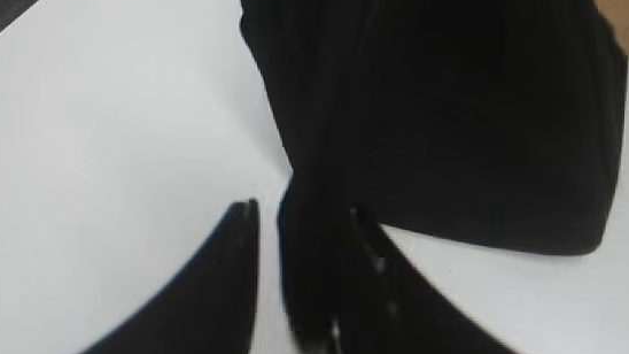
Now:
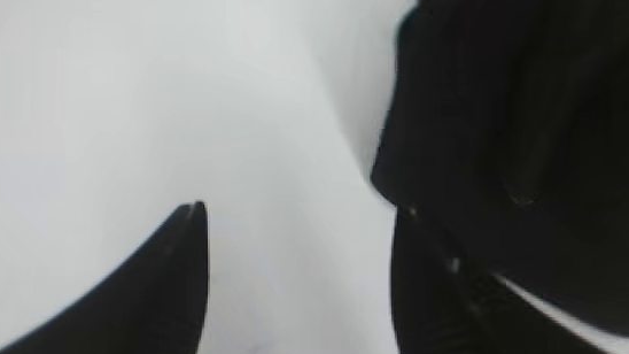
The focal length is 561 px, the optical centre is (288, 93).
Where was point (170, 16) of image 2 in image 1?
[54, 95]
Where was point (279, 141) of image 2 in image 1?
[196, 180]
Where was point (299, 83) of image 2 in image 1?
[200, 115]
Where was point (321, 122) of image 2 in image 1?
[232, 145]
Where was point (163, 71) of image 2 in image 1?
[61, 152]
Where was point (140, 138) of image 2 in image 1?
[55, 228]
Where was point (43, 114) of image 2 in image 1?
out of view
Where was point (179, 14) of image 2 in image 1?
[63, 90]
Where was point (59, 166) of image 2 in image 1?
out of view
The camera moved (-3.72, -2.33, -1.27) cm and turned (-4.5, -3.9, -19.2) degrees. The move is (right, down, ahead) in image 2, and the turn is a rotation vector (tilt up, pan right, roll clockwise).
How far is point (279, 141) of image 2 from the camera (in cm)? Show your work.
In image 1: (196, 180)
Lens distortion: small
Without the rotation = (196, 180) rotated by (4.5, 3.9, 19.2) degrees = (219, 107)
Parallax in x = 219 - 279 = -60 px
Pixels from centre = 219 - 288 = -69 px
Depth = (focal length * move right - pixels from centre * move ahead) / parallax = (561 * (-3.72) - (-69) * (-1.27)) / (-60) = (-2086.92 - 87.63) / (-60) = -2174.55 / (-60) = 36.2 cm
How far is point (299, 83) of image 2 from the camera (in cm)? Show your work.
In image 1: (200, 115)
Lens distortion: small
Without the rotation = (200, 115) rotated by (4.5, 3.9, 19.2) degrees = (243, 48)
Parallax in x = 243 - 299 = -56 px
Pixels from centre = 243 - 288 = -45 px
Depth = (focal length * move right - pixels from centre * move ahead) / parallax = (561 * (-3.72) - (-45) * (-1.27)) / (-56) = (-2086.92 - 57.15) / (-56) = -2144.07 / (-56) = 38.3 cm
